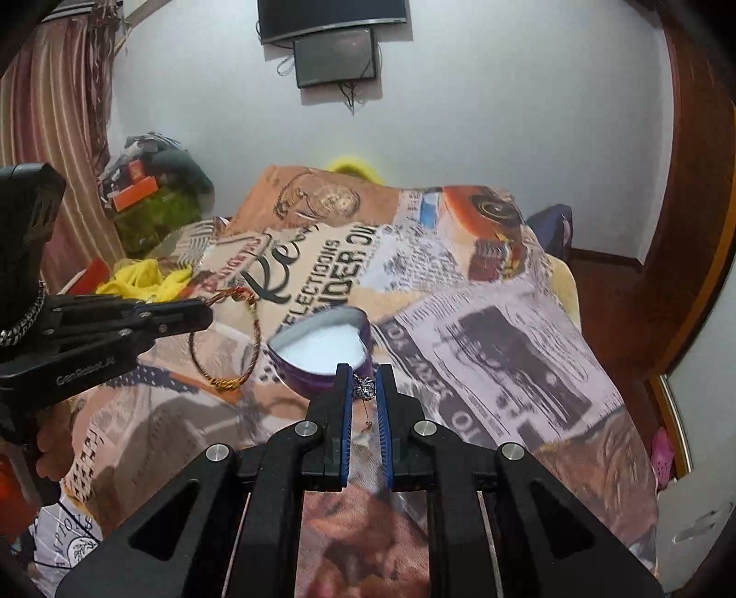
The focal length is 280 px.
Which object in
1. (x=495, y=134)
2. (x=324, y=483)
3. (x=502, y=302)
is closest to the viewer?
(x=324, y=483)

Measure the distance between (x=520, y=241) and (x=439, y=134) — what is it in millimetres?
941

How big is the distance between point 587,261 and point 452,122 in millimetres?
1259

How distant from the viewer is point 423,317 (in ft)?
1.01

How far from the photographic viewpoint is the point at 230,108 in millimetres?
1210

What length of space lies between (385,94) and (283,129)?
567mm

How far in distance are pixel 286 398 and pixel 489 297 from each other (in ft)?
0.84

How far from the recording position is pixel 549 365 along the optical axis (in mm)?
228

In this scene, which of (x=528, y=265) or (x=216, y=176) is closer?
(x=528, y=265)

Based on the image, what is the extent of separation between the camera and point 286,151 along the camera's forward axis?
1.36 meters

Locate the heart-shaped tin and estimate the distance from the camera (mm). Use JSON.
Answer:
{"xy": [322, 350], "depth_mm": 259}

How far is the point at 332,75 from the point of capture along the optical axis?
101.2cm

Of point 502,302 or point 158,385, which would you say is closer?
point 158,385

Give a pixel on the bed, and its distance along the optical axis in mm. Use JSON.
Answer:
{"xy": [506, 331], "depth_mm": 274}

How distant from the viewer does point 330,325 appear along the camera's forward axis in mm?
285

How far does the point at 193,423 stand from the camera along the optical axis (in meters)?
0.19

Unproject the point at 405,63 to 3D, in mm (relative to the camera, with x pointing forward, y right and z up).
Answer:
(980, 222, 1147)

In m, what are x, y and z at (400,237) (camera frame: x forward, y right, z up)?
(0.447, 0.068, 0.108)

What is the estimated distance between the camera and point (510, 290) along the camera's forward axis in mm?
341

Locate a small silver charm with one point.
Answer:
(365,388)
